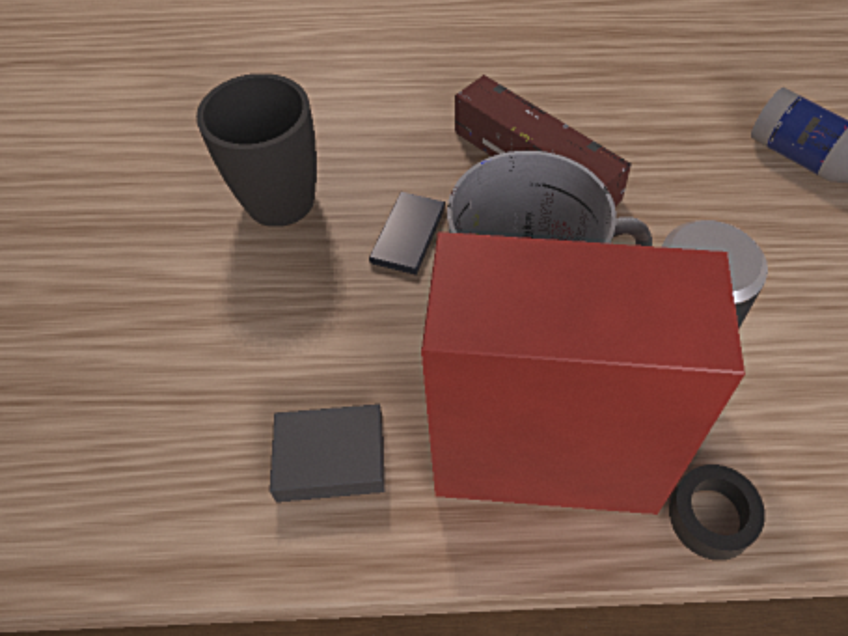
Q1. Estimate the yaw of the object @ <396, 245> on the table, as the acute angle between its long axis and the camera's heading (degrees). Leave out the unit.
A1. 23

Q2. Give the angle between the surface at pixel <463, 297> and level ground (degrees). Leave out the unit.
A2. 0

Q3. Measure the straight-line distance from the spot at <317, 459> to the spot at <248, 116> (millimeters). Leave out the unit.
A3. 255

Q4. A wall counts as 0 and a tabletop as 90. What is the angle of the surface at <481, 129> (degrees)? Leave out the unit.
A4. 0

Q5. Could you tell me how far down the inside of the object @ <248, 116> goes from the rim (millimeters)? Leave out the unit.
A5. 84

